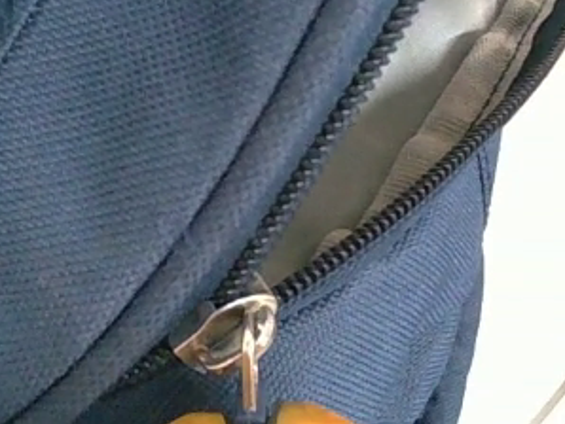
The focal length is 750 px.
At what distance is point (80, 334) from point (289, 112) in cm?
3.7

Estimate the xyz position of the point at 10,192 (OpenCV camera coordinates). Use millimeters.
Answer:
(-33, -2, 88)

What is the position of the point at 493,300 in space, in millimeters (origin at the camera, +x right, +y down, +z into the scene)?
(90, 37, 323)

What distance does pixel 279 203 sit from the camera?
8.9cm

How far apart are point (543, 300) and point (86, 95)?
29.3cm

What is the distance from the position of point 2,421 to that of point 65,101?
0.140ft

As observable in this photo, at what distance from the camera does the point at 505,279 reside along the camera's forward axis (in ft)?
1.081

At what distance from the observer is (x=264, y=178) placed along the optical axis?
0.285ft

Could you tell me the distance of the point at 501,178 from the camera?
0.348 metres

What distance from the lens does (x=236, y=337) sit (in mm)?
90

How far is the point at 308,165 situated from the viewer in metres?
0.089

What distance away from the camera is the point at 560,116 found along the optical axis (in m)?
0.385

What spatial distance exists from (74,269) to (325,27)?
0.042 m

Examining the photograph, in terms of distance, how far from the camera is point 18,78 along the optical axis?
86 millimetres

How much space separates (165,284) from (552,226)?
30.3cm

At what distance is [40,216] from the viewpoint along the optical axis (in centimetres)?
8.9

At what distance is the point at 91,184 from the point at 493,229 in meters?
0.273

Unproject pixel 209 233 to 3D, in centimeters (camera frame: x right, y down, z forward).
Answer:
(-0.9, 0.3, 8.8)
